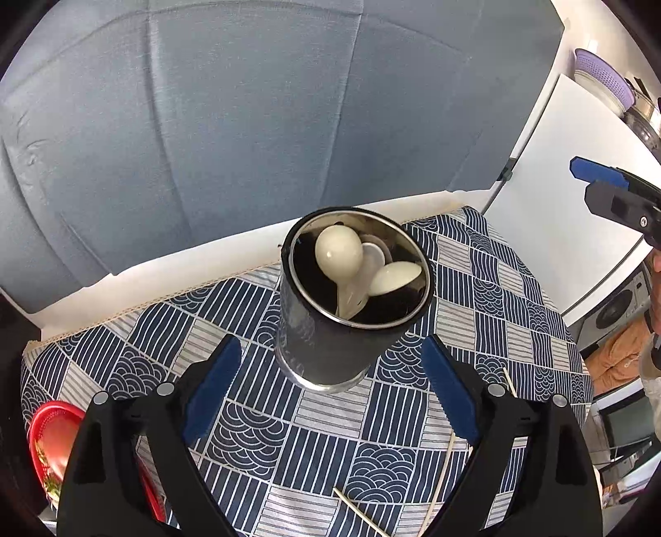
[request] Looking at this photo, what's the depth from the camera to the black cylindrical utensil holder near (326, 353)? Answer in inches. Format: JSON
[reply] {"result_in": 6.8}
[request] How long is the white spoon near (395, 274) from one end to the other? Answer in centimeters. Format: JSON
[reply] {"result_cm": 4.1}
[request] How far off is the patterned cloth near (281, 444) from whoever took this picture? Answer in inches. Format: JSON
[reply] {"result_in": 8.4}
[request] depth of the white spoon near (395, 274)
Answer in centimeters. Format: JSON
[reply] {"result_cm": 18.1}
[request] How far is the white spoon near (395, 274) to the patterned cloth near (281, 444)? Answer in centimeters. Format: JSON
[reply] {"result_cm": 20.5}
